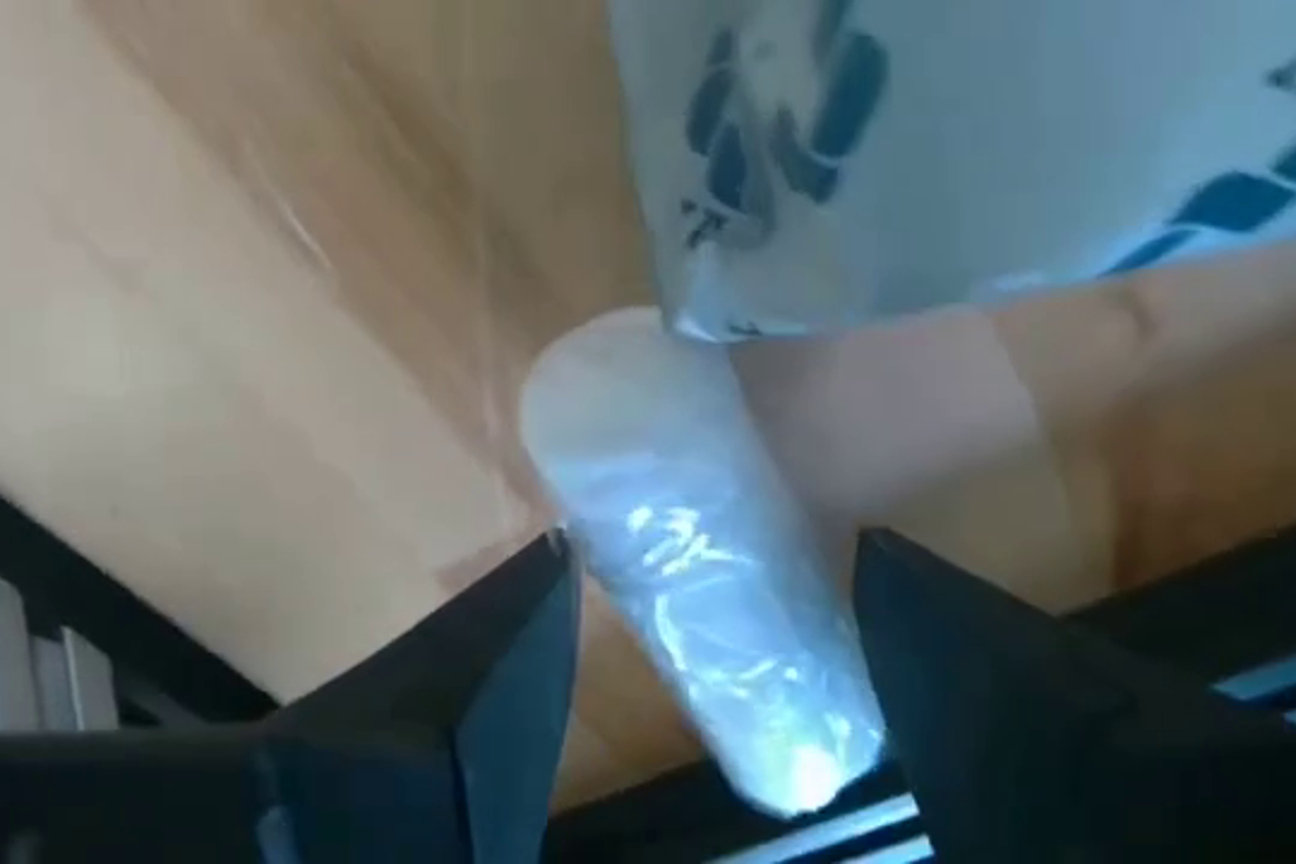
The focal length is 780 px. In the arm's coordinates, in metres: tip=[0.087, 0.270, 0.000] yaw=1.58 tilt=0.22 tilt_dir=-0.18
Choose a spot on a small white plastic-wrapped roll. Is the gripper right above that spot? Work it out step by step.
Small white plastic-wrapped roll: pixel (687, 524)
Where the gripper would land: (735, 564)
Error right in the picture ≈ -0.007 m
Error up in the picture ≈ 0.009 m
Picture right, in the arm's axes = (cos(yaw), sin(yaw)) = (cos(1.58), sin(1.58)) = (-0.009, 1.000)
Picture up, in the arm's axes = (-sin(yaw), cos(yaw)) = (-1.000, -0.009)
Move = error right × picture right + error up × picture up = -0.007 × (-0.009, 1.000) + 0.009 × (-1.000, -0.009) = (-0.009, -0.007) m
Goal = tip + move = (0.087, 0.270) + (-0.009, -0.007) = (0.078, 0.263) m
Length of the move = √((-0.009)² + (-0.007)²) = 0.011 m
Lined up (within 0.02 m)? 0.011 < 0.02, so yes
